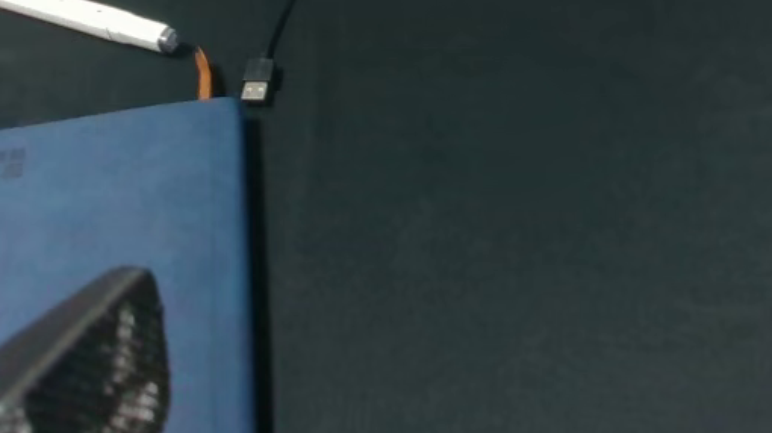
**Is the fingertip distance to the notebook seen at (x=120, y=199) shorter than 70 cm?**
yes

